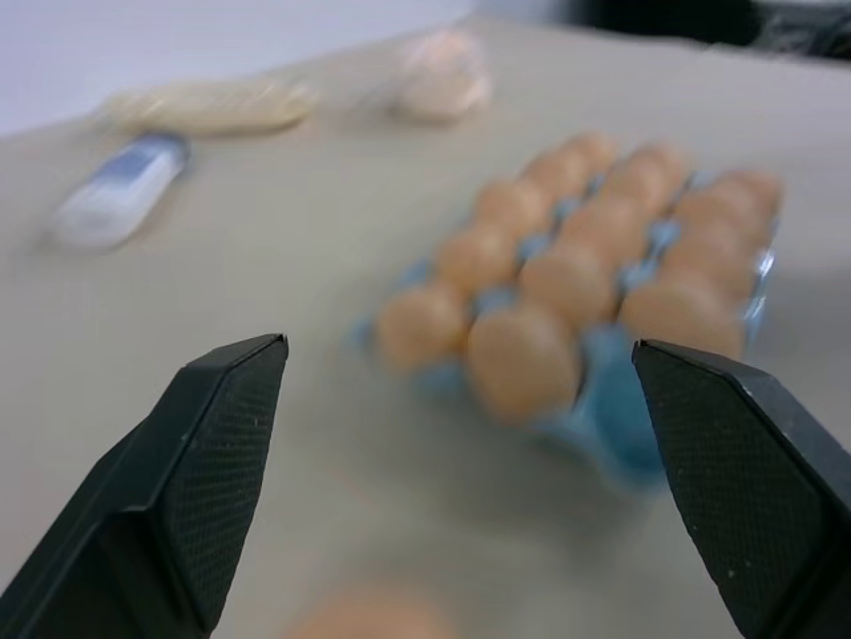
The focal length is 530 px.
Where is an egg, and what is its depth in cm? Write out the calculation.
Location: (524, 369)
Edge pixels: (469, 377), (574, 345)
Size in pixels = sqrt((574 - 469)^2 + (377 - 345)^2) = 110 px
Physical size ≈ 3.8 cm
Depth = focal length * physical size / size in pixels = 530 * 3.8 / 110 = 18.3 cm
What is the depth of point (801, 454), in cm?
6.2
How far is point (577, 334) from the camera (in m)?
0.189
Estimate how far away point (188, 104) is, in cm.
48.4
